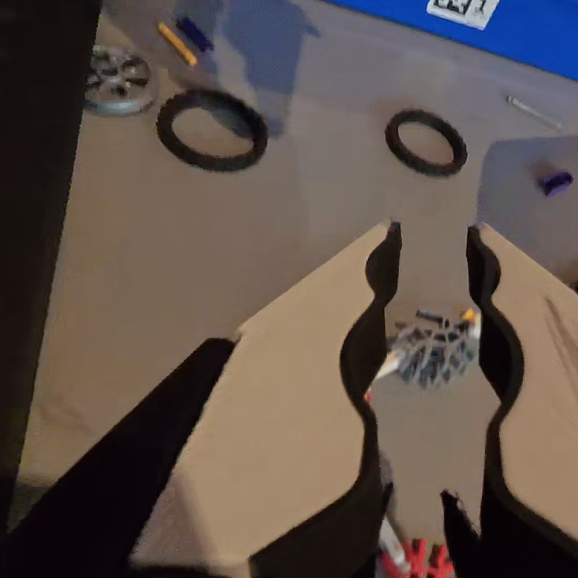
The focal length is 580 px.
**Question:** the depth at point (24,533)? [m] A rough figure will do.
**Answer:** 0.08 meters

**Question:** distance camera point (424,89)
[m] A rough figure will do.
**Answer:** 0.33 meters

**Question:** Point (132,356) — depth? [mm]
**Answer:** 215 millimeters

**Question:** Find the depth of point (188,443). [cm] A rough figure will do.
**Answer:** 8 centimeters

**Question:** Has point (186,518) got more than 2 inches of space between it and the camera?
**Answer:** yes

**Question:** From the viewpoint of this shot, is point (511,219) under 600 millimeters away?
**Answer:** yes

